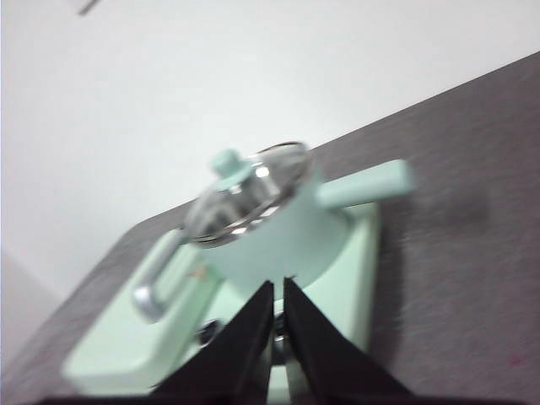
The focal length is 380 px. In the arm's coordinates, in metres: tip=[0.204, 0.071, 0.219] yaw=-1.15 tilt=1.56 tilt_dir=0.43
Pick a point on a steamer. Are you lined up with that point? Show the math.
Steamer: at (283, 237)
Where the gripper would land if lowered straight down: below the image
Offset right in the image ≈ -0.042 m
Offset up in the image ≈ 0.196 m
Image right, in the arm's axes = (cos(yaw), sin(yaw)) = (cos(-1.15), sin(-1.15)) = (0.408, -0.913)
Image up, in the arm's axes = (-sin(yaw), cos(yaw)) = (0.913, 0.408)
Move = offset right × image right + offset up × image up = -0.042 × (0.408, -0.913) + 0.196 × (0.913, 0.408) = (0.162, 0.118) m
New position = tip + move = (0.204, 0.071) + (0.162, 0.118) = (0.366, 0.189) m
Distance to move = √(0.162² + 0.118²) = 0.200 m
Lined up (within 0.02 m)? 0.200 ≥ 0.02, so no
